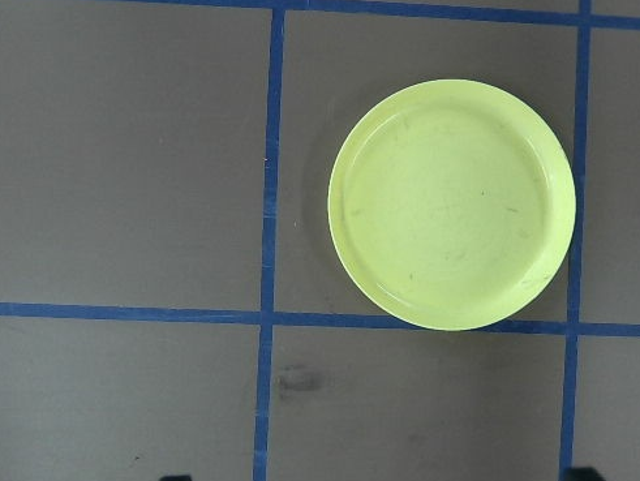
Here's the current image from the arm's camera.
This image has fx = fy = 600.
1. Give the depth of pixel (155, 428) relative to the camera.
45.2 cm
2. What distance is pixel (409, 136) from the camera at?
45.6 cm
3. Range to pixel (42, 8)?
45.2 cm
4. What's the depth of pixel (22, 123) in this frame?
45.0 cm
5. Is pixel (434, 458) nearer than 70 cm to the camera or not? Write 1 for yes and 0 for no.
1
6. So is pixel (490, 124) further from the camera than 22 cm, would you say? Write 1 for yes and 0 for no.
1
